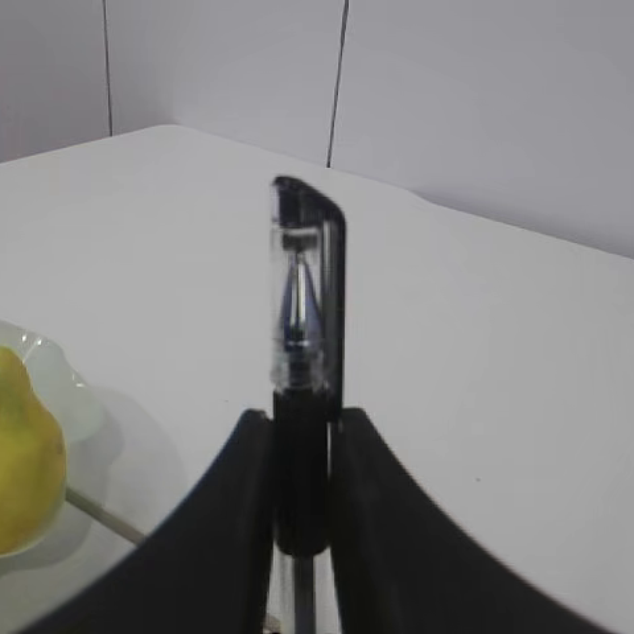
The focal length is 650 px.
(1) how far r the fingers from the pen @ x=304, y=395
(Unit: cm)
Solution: 1.3
